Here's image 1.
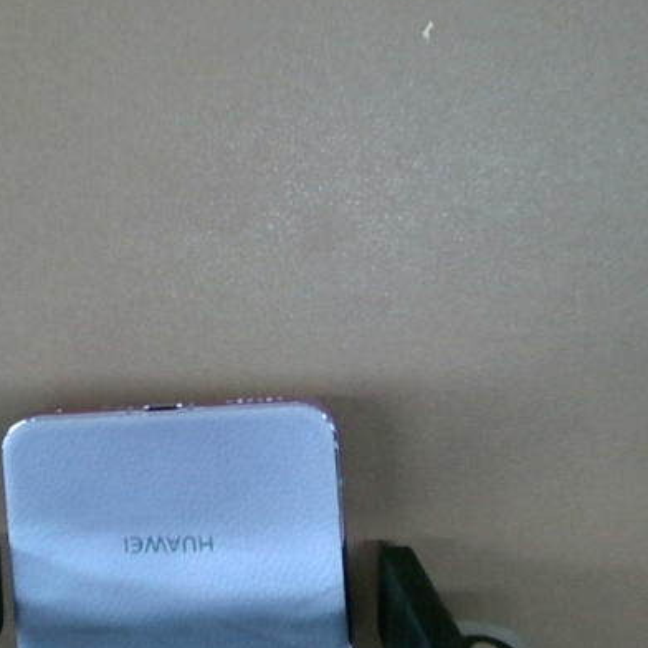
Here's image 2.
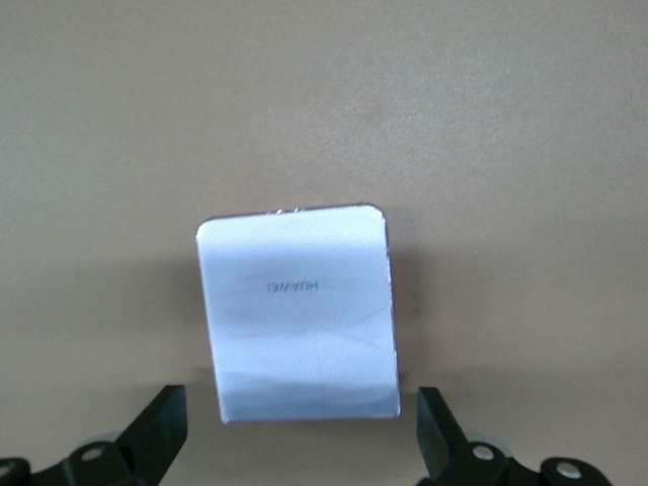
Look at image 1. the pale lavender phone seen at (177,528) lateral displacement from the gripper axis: left by 0.1cm
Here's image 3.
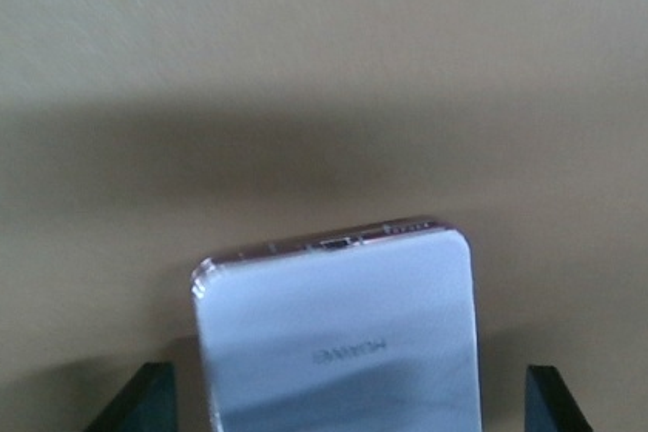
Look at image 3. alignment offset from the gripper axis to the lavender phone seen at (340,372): left by 0.2cm / up by 0.9cm
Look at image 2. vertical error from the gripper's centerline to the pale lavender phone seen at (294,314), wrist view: up by 3.8cm
